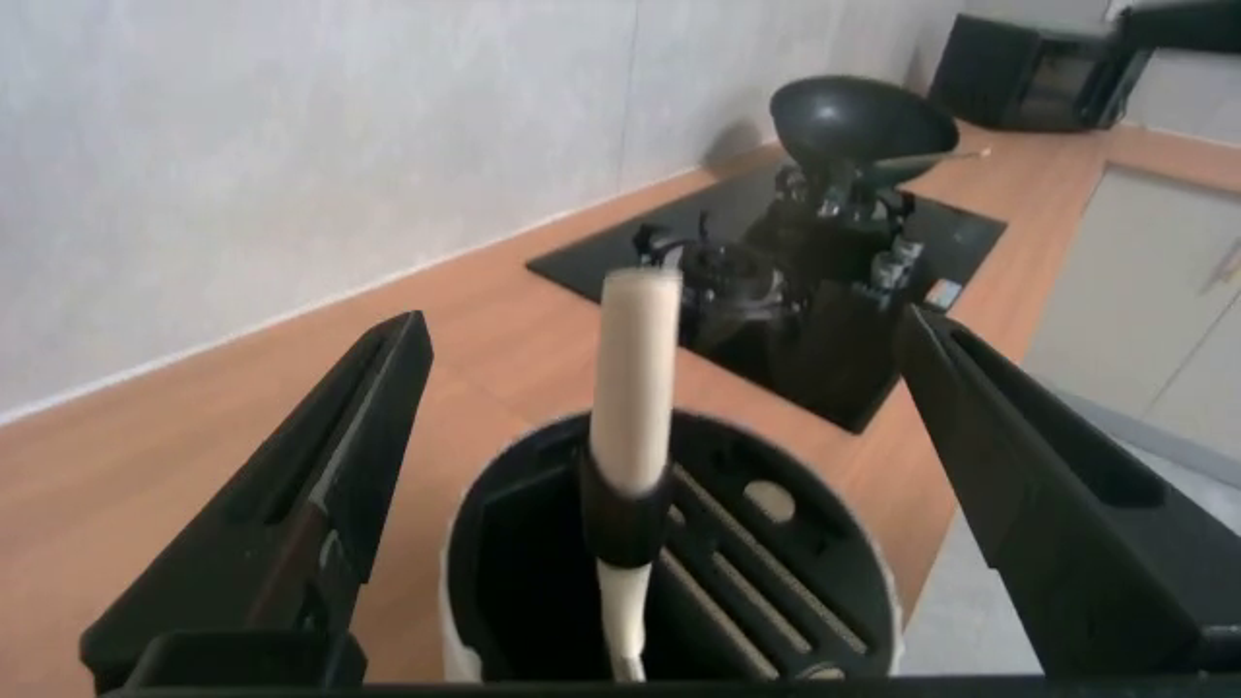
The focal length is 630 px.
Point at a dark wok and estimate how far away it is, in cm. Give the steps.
Location: (856, 123)
Opposite edges: (774, 117), (956, 144)
Size in the image = sqrt((956 - 774)^2 + (144 - 117)^2) = 184 px
Actual size: about 27.1 cm
Depth = focal length * actual size / size in the image = 630 * 27.1 / 184 = 92.8 cm
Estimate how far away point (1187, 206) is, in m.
1.279
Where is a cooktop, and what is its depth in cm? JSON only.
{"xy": [803, 272], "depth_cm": 74.5}
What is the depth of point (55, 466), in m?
0.430
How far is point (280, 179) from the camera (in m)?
0.568
